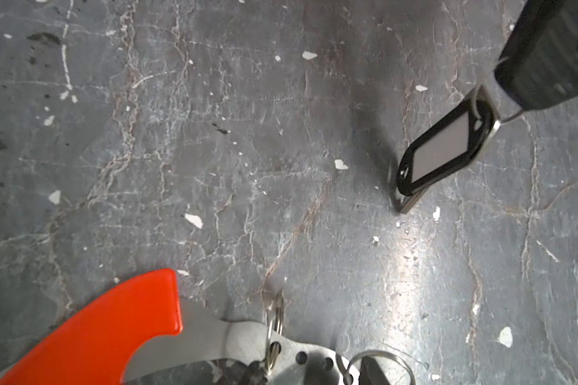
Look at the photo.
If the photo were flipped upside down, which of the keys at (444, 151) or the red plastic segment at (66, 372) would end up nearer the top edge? the red plastic segment
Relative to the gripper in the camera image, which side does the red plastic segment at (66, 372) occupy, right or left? left
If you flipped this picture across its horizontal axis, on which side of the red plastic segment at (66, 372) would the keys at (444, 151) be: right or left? right
